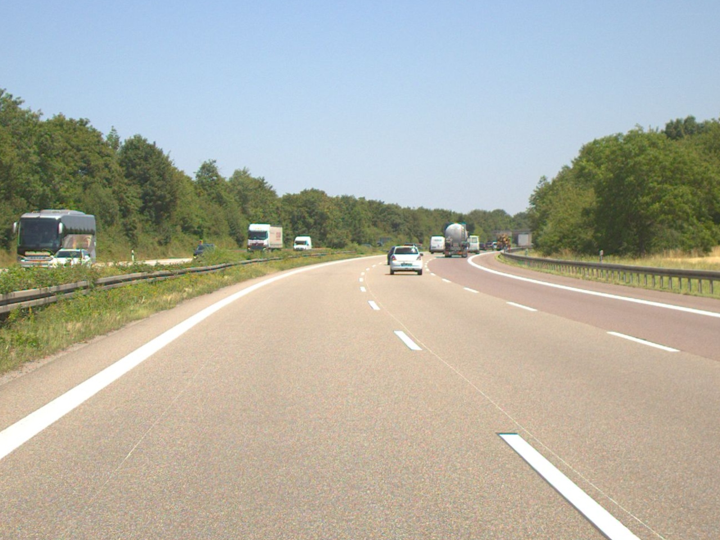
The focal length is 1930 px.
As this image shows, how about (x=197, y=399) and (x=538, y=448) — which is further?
(x=197, y=399)

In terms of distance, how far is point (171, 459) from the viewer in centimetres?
1356

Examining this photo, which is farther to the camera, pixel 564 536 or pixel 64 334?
pixel 64 334

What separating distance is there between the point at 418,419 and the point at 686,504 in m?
5.51

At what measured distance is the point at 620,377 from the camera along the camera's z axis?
73.3 feet

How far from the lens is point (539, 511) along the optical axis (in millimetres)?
11094

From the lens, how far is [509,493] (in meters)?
11.9

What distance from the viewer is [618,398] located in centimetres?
1931

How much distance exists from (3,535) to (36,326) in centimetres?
2078

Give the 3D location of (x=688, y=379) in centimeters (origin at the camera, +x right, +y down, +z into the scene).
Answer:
(378, 124, 2224)

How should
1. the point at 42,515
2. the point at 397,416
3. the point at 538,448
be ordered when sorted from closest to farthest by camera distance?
1. the point at 42,515
2. the point at 538,448
3. the point at 397,416

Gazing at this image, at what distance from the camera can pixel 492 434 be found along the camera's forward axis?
51.2 ft

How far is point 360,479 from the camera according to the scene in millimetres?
12503

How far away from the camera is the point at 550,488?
12.2 m

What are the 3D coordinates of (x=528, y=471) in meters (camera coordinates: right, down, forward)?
(1.14, 1.35, 13.08)

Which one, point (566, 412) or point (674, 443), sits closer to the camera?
point (674, 443)

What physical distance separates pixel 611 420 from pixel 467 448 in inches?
111

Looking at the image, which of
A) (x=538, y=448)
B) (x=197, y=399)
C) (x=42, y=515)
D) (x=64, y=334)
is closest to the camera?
(x=42, y=515)

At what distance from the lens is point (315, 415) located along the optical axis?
1715 centimetres

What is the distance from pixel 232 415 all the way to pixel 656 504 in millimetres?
6254

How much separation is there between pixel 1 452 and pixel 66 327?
17043mm

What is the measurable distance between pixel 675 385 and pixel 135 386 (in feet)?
19.3

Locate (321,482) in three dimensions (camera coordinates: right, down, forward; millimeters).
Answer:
(-247, 1362, 12387)
